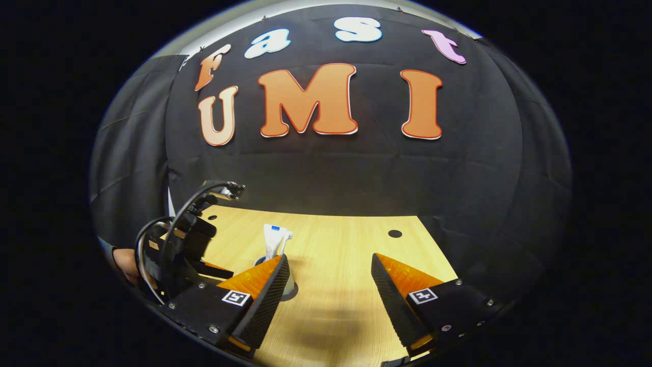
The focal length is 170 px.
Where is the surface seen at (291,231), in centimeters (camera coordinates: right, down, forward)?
(-13.3, 18.2, 58.1)

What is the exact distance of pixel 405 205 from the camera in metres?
0.600

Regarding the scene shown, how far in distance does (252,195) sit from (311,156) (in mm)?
376

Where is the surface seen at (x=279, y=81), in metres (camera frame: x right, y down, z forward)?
(-0.177, -0.451, 0.464)

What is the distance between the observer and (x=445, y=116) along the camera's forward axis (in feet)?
1.365

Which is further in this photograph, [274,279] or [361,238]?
[361,238]

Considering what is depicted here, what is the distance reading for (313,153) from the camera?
1.898 feet

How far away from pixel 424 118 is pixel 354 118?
250mm

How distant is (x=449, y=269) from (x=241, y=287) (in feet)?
1.556

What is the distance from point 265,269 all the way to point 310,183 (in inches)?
20.94

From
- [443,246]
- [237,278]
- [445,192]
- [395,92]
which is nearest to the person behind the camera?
[237,278]

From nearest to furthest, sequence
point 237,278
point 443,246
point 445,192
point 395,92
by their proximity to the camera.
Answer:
1. point 237,278
2. point 395,92
3. point 445,192
4. point 443,246

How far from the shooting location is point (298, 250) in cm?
46.8

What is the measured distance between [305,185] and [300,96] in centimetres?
38.9

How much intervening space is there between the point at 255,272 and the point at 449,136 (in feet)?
2.203

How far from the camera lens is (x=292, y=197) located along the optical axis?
0.681 metres

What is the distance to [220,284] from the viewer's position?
0.076 metres

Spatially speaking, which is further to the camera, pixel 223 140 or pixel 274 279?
pixel 223 140

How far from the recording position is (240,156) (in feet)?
2.100

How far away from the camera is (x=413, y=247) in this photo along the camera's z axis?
42.1 centimetres

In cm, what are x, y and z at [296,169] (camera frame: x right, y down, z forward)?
(-11.8, -8.2, 61.9)

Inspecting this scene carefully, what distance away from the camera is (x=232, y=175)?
0.695m

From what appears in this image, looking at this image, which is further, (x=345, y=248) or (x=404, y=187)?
(x=404, y=187)
